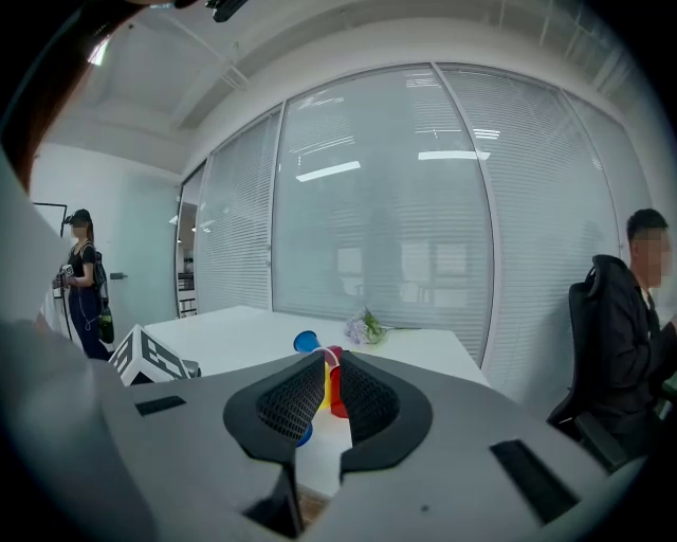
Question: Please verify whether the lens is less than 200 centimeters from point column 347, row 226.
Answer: yep

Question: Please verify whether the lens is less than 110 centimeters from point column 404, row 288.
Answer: yep

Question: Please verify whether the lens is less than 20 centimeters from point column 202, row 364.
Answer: nope

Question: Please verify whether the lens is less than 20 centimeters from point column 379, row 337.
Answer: nope

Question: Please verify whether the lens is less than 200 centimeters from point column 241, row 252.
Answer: yep

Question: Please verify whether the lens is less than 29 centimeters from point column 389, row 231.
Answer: nope

